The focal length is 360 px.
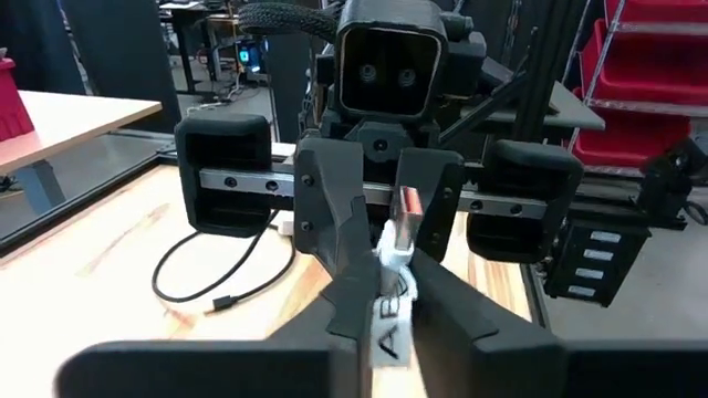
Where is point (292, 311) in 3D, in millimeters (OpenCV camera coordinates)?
(-79, 133, 438)

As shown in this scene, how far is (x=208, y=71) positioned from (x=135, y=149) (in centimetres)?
195.8

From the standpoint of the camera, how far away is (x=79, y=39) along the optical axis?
112.72 inches

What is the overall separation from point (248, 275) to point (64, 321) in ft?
0.69

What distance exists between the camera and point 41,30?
112.74 inches

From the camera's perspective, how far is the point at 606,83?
1686 millimetres

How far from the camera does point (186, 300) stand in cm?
44.3

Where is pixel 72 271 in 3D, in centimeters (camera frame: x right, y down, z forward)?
(-39.2, 9.5, 48.8)

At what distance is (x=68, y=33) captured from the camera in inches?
112.96

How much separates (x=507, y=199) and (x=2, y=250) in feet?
2.22

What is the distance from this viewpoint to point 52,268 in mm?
493

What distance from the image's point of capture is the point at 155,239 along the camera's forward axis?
556 millimetres

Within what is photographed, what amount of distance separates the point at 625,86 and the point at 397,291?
2113mm

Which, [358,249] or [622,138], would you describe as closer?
[358,249]

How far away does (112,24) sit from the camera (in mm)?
2813

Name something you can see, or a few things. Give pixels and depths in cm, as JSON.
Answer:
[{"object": "white USB plug", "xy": [395, 252], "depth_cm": 9.7}]

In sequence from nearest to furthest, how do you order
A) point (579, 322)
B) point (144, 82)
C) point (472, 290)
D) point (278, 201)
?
point (472, 290) < point (278, 201) < point (579, 322) < point (144, 82)

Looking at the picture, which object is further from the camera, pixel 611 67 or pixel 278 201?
pixel 611 67
